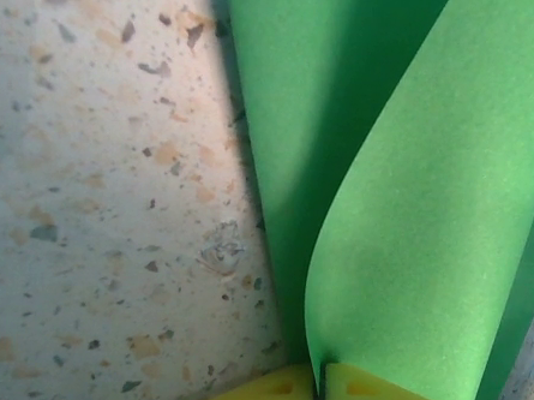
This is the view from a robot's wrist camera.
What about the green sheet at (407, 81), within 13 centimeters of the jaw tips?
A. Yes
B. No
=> A. Yes
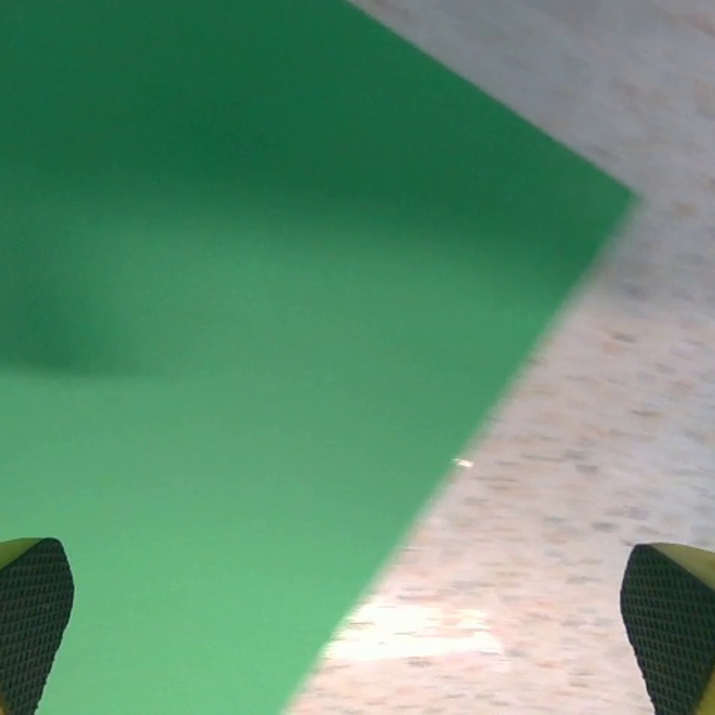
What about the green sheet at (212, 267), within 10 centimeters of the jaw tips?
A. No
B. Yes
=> B. Yes
